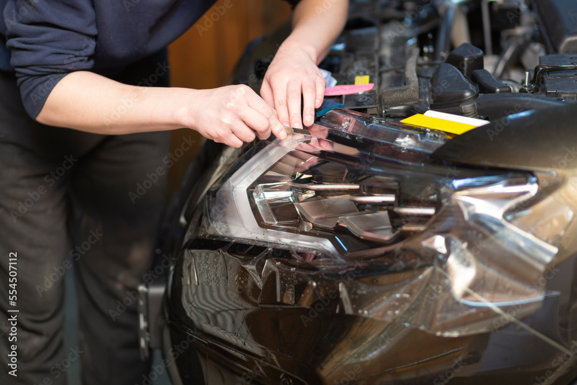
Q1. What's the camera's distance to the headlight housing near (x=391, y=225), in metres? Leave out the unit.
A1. 0.998

